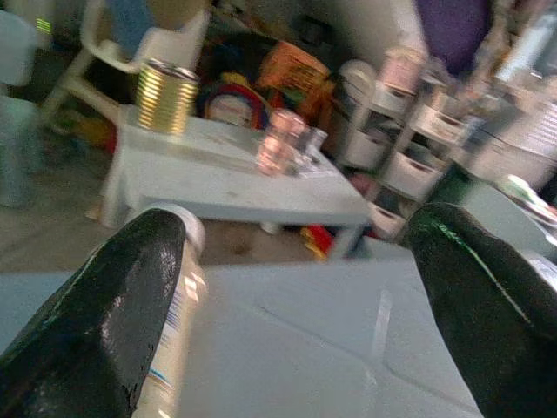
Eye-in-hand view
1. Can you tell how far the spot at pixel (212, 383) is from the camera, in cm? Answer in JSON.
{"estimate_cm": 17.1}
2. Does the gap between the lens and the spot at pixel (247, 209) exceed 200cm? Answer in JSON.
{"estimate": false}
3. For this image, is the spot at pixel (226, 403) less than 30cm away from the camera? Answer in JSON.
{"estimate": true}
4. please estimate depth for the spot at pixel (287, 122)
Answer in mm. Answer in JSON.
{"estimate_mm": 966}
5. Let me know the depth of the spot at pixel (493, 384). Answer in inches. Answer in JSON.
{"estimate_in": 2.7}
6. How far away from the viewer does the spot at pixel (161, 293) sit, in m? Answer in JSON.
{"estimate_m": 0.083}
